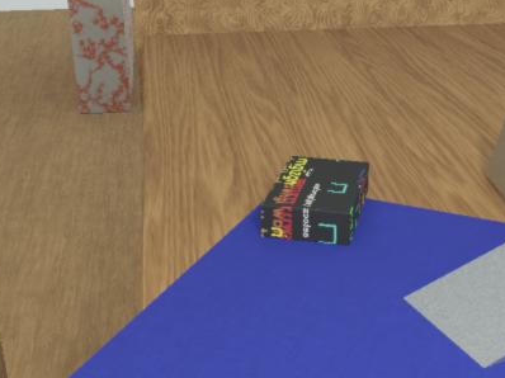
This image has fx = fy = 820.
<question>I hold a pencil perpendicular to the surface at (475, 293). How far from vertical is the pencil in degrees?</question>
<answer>15</answer>
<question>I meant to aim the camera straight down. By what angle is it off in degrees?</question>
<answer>66</answer>
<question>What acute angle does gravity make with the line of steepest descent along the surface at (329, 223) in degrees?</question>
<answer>0</answer>
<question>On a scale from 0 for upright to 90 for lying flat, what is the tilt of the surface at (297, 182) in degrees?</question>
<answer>90</answer>
